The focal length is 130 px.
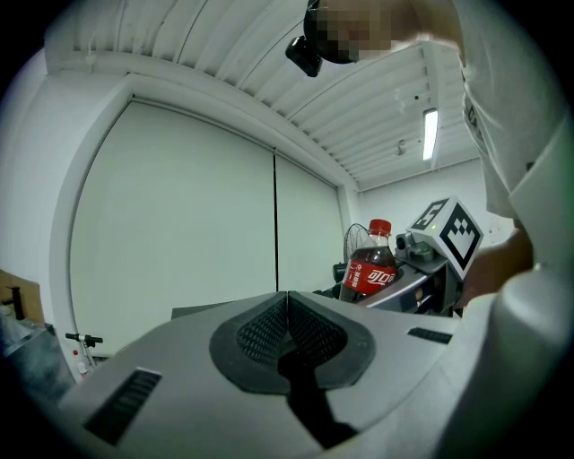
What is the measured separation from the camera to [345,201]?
8.305 feet

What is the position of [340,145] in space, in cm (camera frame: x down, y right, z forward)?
(-135.3, 85.2, 189.7)

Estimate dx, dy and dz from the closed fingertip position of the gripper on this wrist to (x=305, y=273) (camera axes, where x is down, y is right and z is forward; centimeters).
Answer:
(50.1, 21.7, 152.6)

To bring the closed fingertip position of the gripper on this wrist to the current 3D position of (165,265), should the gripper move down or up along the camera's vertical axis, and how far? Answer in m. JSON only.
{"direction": "down", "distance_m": 0.192}

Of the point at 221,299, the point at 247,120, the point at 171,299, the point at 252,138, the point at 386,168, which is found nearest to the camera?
the point at 171,299

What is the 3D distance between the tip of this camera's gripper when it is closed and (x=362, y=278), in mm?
82

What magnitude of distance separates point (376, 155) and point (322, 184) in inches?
47.24

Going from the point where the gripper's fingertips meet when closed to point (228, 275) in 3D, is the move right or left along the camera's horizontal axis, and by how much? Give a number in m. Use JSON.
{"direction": "left", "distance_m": 0.489}

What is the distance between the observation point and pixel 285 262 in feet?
4.76

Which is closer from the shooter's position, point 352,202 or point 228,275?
point 228,275

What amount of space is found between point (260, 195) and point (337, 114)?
1430 millimetres

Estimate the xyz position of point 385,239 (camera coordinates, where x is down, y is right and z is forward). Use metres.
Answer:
(0.013, 0.123, 0.149)

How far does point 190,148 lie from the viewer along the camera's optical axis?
908 millimetres

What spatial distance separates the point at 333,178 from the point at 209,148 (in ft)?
6.72

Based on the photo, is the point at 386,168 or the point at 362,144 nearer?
the point at 362,144

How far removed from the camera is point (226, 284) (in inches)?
39.36

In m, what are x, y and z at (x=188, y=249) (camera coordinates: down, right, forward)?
(0.146, -0.712, 0.851)

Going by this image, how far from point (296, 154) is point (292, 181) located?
0.39 metres

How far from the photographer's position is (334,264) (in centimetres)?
212.9

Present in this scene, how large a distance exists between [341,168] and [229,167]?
2.13 metres

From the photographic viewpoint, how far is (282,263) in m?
1.42

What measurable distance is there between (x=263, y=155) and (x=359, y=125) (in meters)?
1.41

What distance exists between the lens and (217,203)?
1043mm

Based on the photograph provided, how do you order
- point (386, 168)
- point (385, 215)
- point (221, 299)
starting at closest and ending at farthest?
point (221, 299) → point (386, 168) → point (385, 215)

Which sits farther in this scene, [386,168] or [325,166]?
[386,168]

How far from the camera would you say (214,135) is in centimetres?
106.4

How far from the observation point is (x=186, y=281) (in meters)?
0.80
